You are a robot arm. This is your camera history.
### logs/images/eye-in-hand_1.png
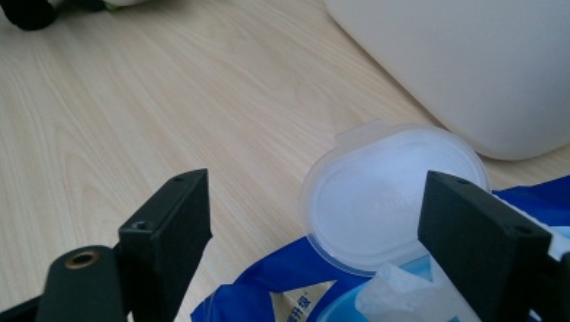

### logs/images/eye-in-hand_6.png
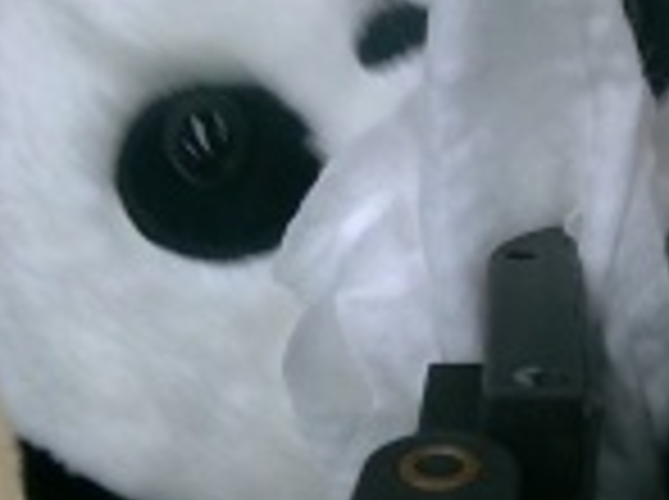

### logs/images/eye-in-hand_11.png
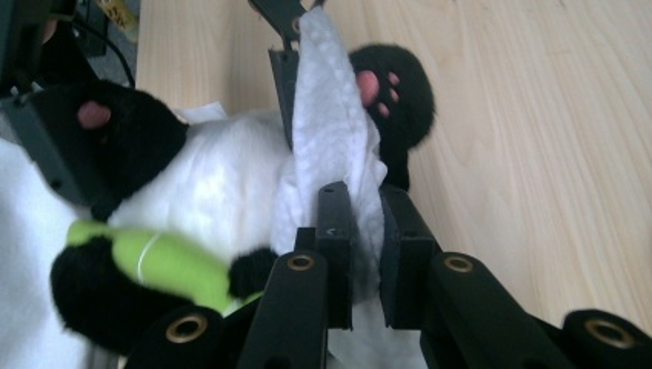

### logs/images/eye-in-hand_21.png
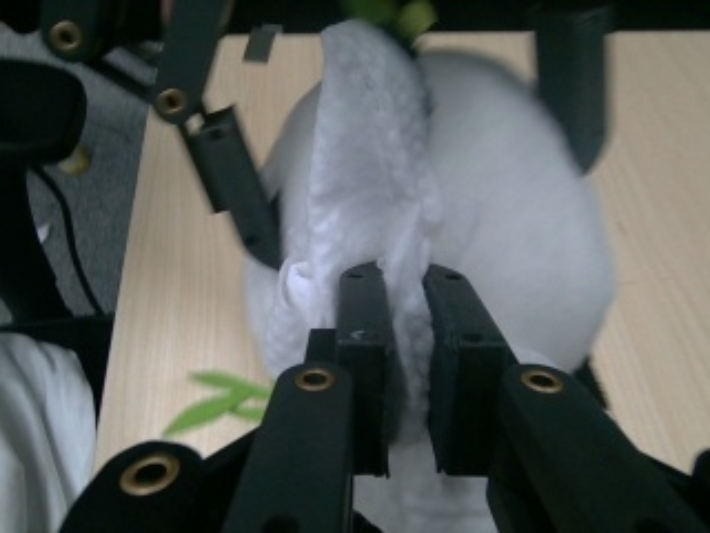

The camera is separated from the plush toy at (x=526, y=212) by 10.5 centimeters.
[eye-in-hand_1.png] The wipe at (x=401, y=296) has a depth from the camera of 11.5 centimeters.
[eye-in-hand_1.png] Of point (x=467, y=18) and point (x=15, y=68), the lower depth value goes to point (x=467, y=18).
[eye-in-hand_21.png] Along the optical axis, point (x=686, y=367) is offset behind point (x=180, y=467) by 24.0 centimeters.
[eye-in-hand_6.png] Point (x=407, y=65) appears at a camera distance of 13.7 centimeters.
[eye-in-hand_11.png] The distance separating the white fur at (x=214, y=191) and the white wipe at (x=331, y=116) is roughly 5.9 centimeters.
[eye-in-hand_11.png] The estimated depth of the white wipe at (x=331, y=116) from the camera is 8.4 centimeters.
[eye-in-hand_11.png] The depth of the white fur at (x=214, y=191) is 12.1 centimeters.
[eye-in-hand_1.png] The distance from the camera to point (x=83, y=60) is 33.2 centimeters.
